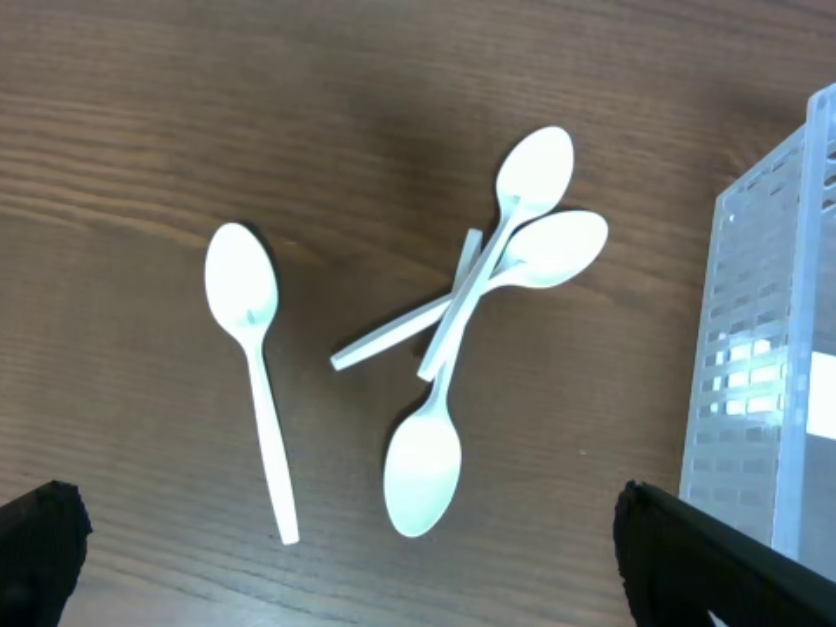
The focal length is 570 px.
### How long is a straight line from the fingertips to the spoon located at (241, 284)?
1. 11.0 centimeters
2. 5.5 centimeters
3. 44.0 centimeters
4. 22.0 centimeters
4

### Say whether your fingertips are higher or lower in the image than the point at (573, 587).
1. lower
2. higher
2

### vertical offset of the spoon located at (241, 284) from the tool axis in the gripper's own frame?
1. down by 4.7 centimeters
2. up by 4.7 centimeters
1

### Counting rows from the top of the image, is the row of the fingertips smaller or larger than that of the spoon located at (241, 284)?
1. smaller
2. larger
2

